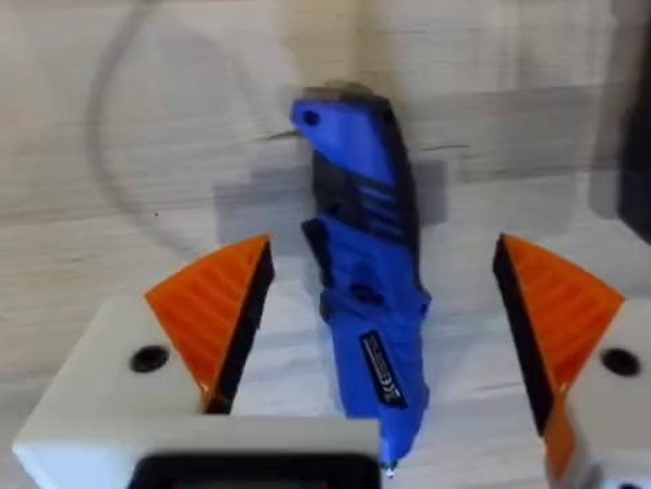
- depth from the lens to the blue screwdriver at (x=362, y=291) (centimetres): 23
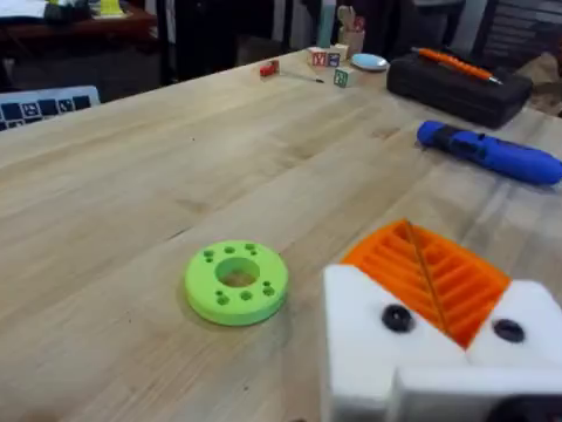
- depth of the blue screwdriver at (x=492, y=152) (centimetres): 59
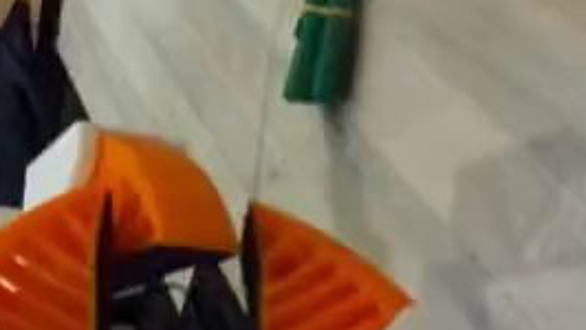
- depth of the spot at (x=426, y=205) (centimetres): 35
